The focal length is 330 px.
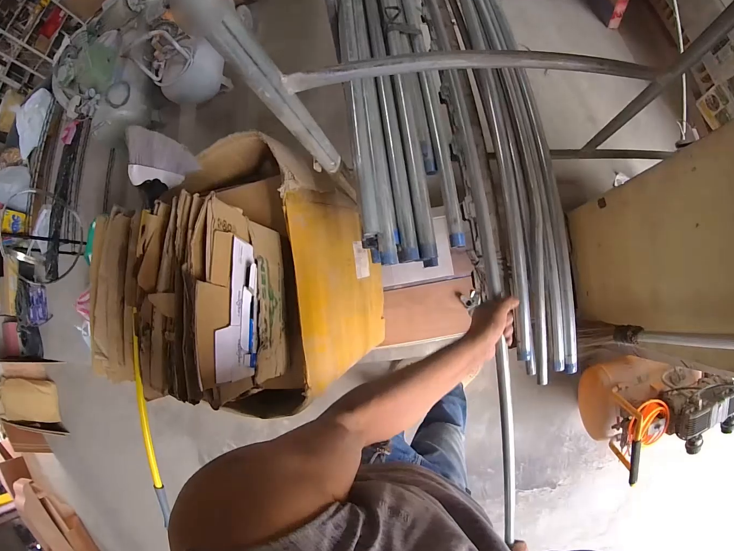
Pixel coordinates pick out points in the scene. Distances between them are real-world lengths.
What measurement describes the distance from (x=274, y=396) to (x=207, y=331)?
70.3 centimetres

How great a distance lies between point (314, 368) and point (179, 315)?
0.362 meters

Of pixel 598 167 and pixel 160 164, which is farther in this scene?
pixel 598 167

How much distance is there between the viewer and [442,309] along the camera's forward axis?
1.112 meters

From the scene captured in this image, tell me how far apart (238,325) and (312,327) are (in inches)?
9.67

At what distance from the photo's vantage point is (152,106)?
1190mm

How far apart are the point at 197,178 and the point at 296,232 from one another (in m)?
0.310

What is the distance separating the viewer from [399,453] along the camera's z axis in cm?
63.1

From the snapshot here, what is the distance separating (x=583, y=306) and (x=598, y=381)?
0.942ft

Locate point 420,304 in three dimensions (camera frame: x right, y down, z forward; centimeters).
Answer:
(18.5, 10.0, 114.5)

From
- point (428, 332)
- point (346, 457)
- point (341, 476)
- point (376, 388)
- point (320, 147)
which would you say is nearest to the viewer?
point (341, 476)

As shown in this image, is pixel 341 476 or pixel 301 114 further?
pixel 301 114

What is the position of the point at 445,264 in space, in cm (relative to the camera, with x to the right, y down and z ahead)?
(26.9, -3.6, 113.1)

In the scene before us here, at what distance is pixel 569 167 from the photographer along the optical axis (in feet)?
3.766

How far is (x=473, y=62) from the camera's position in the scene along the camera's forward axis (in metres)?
0.334

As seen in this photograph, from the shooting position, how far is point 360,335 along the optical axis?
95.4cm

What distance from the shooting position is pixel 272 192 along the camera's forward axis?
0.831 meters

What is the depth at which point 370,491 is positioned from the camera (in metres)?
0.272

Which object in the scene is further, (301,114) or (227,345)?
(227,345)

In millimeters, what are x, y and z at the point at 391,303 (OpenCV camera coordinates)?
(88, 100, 1177)

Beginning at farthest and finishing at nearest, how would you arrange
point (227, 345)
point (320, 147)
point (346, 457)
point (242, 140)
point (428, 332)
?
point (428, 332) > point (242, 140) > point (320, 147) > point (227, 345) > point (346, 457)

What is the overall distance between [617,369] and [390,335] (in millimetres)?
876

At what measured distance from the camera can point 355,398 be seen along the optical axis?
40.8 centimetres
